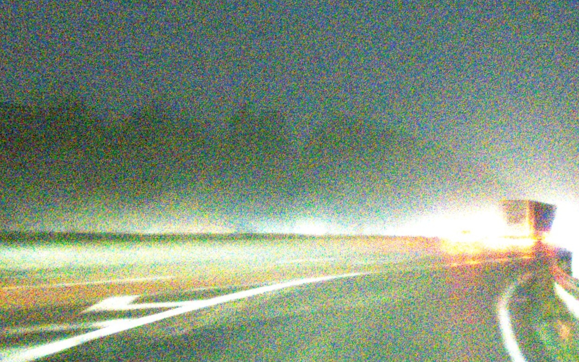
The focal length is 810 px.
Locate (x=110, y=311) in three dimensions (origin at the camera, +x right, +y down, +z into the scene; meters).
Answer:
(-2.96, 2.07, 13.70)

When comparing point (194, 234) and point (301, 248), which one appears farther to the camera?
point (301, 248)

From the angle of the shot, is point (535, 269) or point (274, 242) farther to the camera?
point (274, 242)

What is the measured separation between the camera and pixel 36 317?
1239 centimetres

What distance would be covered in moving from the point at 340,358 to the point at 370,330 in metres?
2.46

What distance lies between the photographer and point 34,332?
10875 millimetres

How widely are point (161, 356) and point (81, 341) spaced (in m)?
1.43

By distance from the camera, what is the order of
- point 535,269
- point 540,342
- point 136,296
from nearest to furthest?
point 540,342 < point 535,269 < point 136,296

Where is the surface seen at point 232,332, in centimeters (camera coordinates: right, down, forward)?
(-75, 193, 1085)

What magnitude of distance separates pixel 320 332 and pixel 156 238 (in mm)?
28908

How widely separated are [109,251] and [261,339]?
24.6 m

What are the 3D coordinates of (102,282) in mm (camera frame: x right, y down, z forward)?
(-4701, 2455, 20945)

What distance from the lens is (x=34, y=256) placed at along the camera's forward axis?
31.1 meters

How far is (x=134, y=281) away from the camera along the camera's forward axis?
2203 centimetres

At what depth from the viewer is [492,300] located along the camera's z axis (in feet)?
56.8

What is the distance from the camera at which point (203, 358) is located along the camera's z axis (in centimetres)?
904

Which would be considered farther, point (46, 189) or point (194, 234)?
point (46, 189)

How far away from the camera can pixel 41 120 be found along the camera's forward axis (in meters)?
77.9

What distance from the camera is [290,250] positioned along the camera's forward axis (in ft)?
155

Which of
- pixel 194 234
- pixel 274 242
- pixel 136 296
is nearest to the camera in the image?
pixel 136 296

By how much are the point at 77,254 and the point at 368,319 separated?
21.9m

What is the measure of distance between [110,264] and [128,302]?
19370mm

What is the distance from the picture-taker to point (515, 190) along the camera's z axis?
65.1 metres
